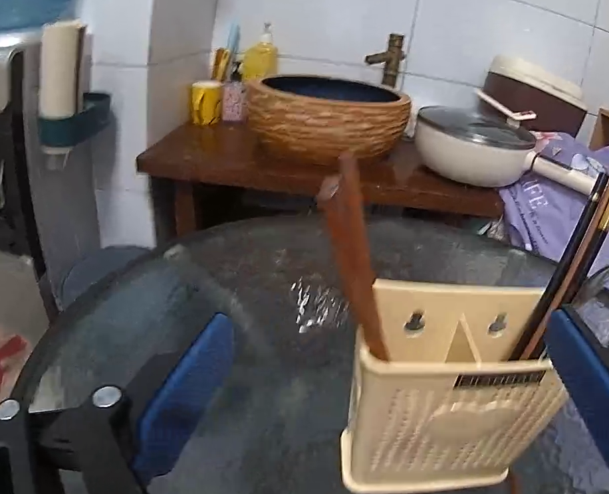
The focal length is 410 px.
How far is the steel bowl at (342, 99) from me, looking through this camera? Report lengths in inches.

not in this picture

